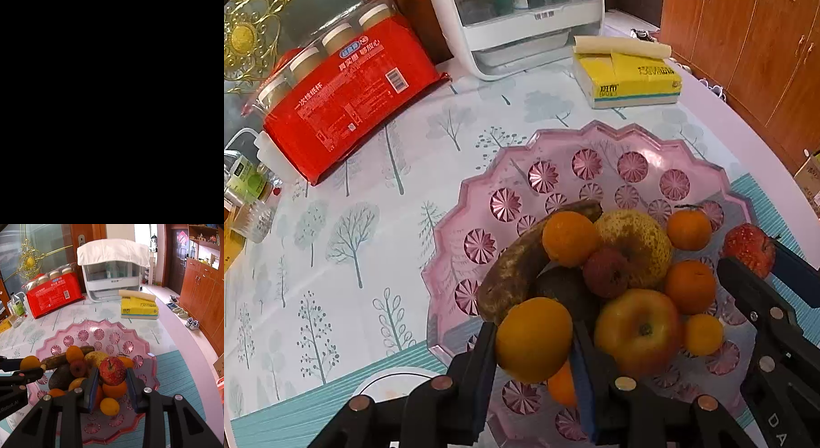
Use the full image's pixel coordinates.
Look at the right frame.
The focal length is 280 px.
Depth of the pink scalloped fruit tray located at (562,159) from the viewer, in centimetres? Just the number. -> 23.7
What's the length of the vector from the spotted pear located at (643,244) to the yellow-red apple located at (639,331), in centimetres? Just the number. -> 6.1
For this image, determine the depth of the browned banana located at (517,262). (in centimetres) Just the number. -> 19.7
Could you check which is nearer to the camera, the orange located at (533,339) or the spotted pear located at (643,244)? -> orange
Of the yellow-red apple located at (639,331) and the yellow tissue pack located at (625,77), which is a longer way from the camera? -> yellow tissue pack
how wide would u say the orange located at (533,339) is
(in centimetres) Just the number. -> 3.1
